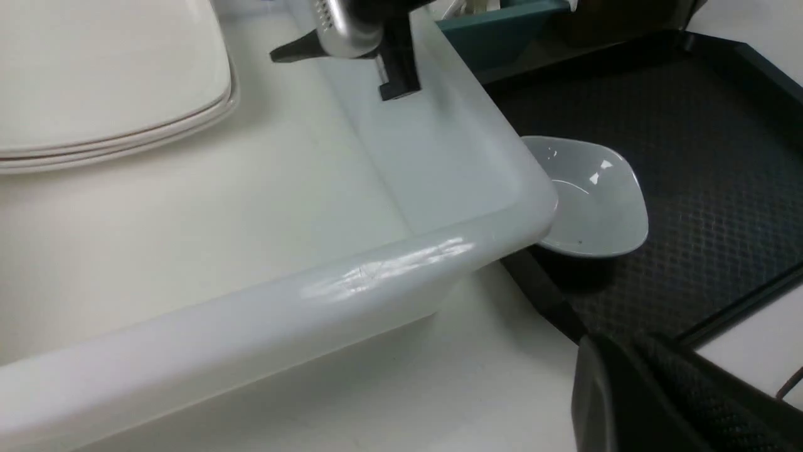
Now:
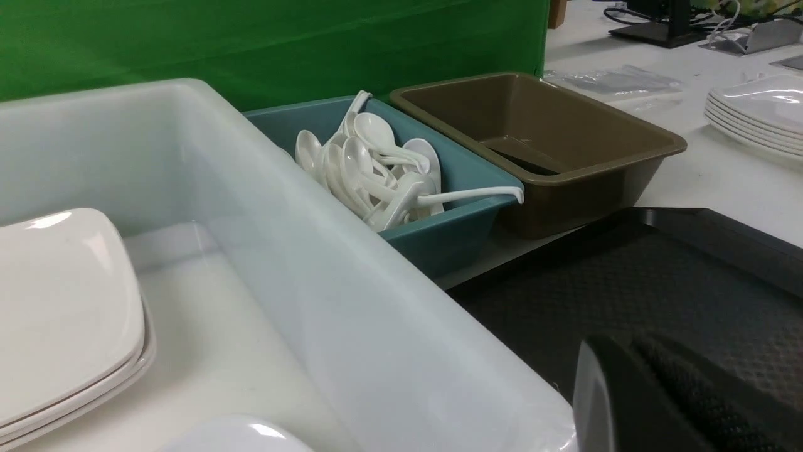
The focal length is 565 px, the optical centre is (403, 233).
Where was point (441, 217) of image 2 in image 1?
[496, 14]
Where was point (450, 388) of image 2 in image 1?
[479, 162]
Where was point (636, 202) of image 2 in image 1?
[683, 25]
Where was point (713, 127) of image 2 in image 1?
out of view
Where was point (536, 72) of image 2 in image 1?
out of view
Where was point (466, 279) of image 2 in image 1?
[505, 76]
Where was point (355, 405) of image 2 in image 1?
[399, 166]
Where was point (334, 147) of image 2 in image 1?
out of view
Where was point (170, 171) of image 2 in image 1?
out of view
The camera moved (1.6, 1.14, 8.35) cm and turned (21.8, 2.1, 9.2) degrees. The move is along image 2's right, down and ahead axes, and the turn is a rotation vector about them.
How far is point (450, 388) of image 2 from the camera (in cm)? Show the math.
Same point in image 1: (479, 162)
Lens distortion: small
Without the rotation = (479, 162) rotated by (-21.8, -2.1, -9.2) degrees = (464, 369)
Parallax in y = 369 - 388 = -19 px
Pixels from centre = 369 - 233 = 136 px
Depth = (focal length * move down - pixels from centre * move ahead) / parallax = (565 * 1.14 - 136 * 8.35) / (-19) = (644.1 - 1135.6) / (-19) = -491.5 / (-19) = 25.9 cm
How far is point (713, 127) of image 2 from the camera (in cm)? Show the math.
Same point in image 1: out of view, so can't triangulate
Estimated depth ≈ 92.0 cm
